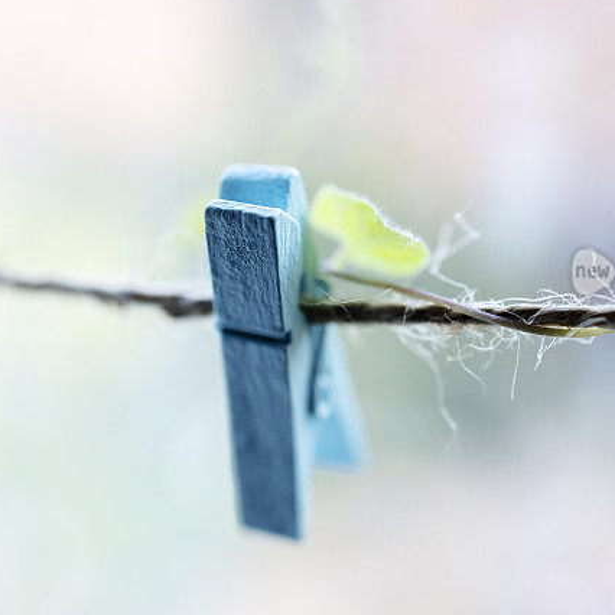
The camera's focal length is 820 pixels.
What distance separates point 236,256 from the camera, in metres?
about 0.074 m
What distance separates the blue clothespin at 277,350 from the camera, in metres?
about 0.081 m
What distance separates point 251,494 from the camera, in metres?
about 0.095 m
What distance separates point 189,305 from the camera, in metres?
about 0.090 m
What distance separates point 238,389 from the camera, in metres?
about 0.086 m
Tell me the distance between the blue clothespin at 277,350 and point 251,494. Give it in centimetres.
about 2.4 cm
